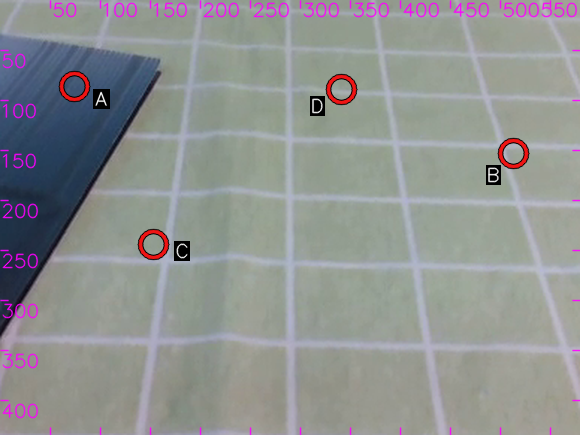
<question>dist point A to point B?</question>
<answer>20.5 centimetres.</answer>
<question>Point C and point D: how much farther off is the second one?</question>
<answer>9.0 centimetres.</answer>
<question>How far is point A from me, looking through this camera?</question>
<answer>42.5 centimetres.</answer>
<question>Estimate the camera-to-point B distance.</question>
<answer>40.6 centimetres.</answer>
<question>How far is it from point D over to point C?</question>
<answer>13.9 centimetres.</answer>
